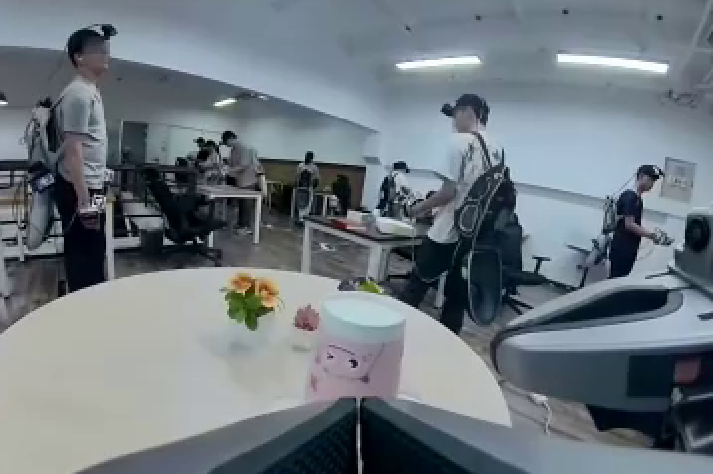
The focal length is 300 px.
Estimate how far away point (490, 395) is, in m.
0.48
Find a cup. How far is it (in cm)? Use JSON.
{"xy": [359, 349], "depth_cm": 16.1}
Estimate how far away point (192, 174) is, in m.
3.49
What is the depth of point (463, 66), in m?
4.26
